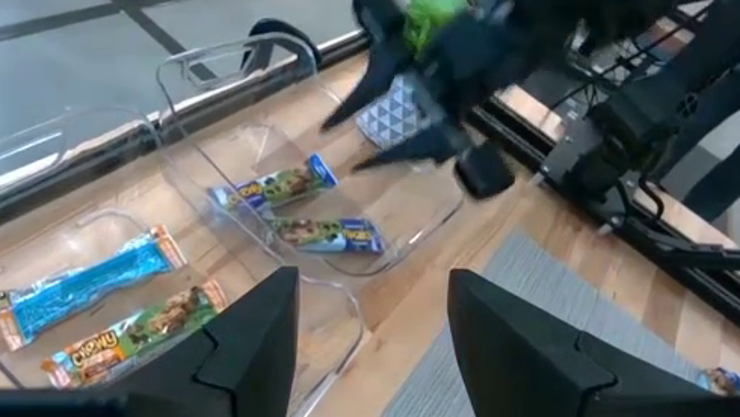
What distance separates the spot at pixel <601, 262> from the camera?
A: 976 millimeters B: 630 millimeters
B
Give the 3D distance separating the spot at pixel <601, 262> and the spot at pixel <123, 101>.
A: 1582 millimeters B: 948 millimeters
A
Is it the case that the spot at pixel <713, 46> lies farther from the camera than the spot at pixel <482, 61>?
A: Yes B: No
A
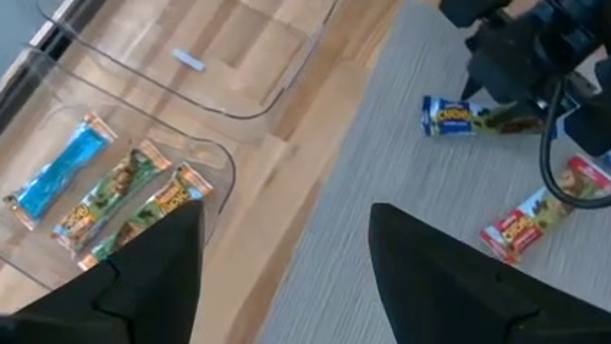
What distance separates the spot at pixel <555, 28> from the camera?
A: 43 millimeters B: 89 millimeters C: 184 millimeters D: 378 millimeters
D
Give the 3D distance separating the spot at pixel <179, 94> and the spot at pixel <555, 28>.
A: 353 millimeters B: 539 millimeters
A
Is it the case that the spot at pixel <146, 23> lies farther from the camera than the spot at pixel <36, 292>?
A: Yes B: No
A
